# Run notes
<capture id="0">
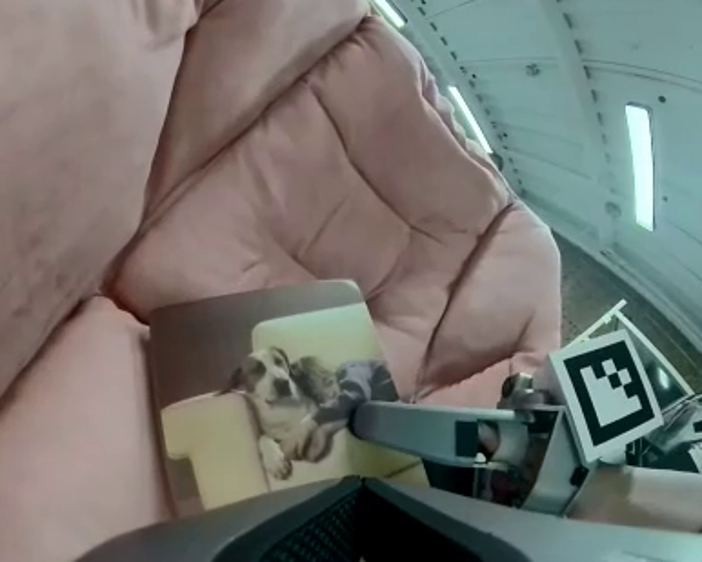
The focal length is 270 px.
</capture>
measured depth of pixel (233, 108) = 23cm
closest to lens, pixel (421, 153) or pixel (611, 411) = pixel (611, 411)
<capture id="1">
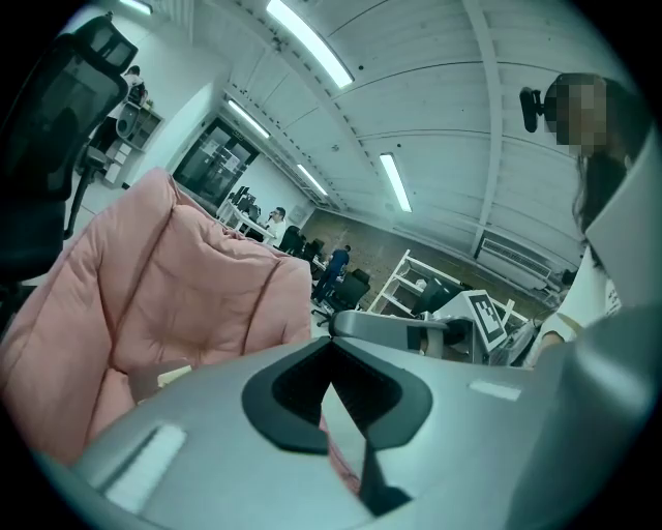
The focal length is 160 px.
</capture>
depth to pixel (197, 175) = 343cm
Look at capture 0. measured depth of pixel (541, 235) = 46cm
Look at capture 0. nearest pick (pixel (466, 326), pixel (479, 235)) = pixel (466, 326)
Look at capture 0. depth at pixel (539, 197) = 411cm
